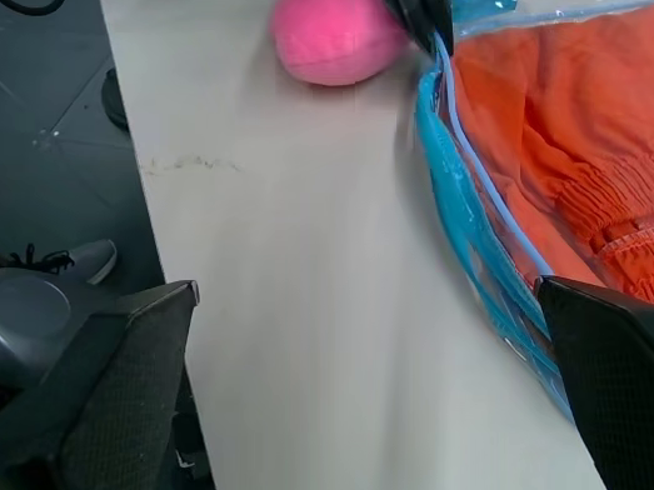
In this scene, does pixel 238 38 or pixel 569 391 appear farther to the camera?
pixel 238 38

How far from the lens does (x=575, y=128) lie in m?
0.224

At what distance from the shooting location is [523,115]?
23.3 centimetres

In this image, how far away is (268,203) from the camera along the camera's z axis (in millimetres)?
245

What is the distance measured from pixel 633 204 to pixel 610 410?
0.510ft

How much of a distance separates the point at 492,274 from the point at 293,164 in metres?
0.115

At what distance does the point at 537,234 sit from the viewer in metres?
0.205

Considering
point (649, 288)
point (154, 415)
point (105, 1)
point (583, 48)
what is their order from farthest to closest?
point (105, 1) > point (583, 48) > point (649, 288) > point (154, 415)

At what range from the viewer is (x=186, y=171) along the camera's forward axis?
0.261 meters

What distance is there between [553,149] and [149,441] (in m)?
0.209

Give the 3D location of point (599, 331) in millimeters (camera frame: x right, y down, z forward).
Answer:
(44, 14, 77)

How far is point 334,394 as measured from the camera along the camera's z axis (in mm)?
193

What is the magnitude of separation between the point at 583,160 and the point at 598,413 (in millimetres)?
171

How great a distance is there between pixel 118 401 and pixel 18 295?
1.203ft

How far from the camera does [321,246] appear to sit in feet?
0.751

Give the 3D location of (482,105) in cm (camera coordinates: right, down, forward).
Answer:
(7.6, -6.8, 23.8)

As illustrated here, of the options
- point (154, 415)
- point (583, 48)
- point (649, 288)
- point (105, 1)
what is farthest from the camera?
point (105, 1)

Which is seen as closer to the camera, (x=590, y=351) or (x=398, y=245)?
(x=590, y=351)

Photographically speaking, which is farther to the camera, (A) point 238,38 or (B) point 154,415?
(A) point 238,38

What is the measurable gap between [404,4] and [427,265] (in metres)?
0.127

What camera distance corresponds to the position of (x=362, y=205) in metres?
0.237

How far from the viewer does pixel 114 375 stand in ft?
0.220

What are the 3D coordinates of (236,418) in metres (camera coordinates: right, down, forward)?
(-0.035, 0.067, 0.191)
